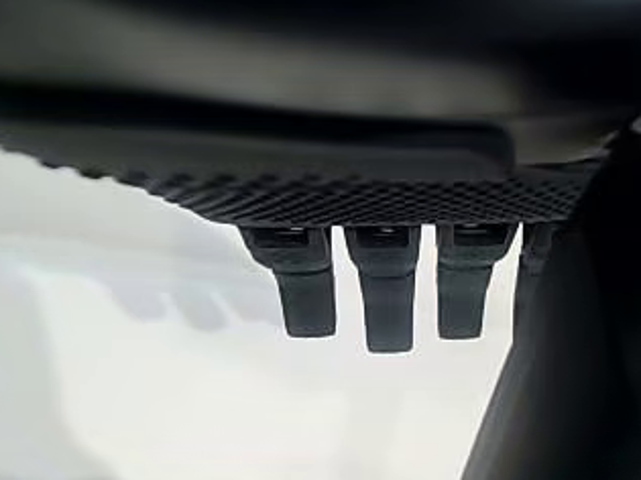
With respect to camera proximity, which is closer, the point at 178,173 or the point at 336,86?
the point at 336,86

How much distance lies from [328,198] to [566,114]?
0.041 metres

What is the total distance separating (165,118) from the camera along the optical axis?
0.066 meters

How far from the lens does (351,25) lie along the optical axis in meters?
0.055

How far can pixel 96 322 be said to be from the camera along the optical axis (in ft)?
0.965

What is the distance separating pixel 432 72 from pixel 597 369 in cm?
3.5

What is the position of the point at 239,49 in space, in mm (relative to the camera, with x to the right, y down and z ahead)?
(-7, -17, 58)

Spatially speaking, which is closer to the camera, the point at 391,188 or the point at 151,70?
the point at 151,70

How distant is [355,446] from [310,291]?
0.183m

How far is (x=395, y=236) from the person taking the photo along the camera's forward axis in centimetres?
12.4

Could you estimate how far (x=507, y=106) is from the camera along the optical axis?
0.190 ft

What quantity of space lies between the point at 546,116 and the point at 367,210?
4.1 cm

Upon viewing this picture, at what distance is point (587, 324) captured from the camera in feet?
0.208

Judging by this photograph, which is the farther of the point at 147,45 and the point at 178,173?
the point at 178,173

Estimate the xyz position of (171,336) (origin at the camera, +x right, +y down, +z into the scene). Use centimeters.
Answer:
(-6.7, 4.5, 30.0)

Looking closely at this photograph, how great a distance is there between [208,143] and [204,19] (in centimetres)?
1.5

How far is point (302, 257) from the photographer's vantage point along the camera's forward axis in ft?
0.482

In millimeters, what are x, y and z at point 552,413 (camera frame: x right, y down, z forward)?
(27, 20, 67)

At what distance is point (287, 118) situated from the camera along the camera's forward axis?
6.3 cm

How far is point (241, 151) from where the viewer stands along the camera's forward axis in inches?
2.76
